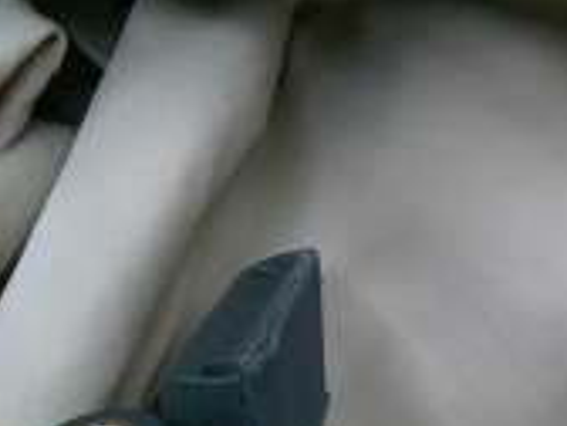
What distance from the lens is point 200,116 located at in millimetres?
144

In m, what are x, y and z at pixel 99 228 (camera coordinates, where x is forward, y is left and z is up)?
(0.122, 0.028, -0.003)

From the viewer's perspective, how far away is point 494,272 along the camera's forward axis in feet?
0.452

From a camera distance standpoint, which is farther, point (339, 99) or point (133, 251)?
point (339, 99)

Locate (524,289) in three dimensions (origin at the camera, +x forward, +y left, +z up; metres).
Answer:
(0.134, -0.046, -0.014)

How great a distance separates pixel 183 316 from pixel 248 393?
0.059 m

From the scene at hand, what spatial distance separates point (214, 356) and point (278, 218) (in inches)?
3.07

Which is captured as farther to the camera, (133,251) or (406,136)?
(406,136)

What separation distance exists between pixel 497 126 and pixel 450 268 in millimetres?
36

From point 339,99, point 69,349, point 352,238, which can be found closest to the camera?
point 69,349

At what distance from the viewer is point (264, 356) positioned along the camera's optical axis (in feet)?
0.256

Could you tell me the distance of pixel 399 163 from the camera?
6.19 inches

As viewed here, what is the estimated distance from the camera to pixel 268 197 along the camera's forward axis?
15.9 centimetres

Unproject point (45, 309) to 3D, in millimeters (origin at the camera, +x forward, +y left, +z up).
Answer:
(113, 33, -14)

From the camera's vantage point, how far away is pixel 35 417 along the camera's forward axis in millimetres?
107

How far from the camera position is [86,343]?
0.113 m

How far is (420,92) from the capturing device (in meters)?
0.166

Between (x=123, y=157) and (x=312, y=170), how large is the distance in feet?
0.140

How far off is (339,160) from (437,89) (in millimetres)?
28

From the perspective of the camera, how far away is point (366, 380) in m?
0.126

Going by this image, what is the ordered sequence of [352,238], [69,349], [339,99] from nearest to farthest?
[69,349] → [352,238] → [339,99]

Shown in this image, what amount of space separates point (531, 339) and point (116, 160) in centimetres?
7.9

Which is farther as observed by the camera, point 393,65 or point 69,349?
point 393,65
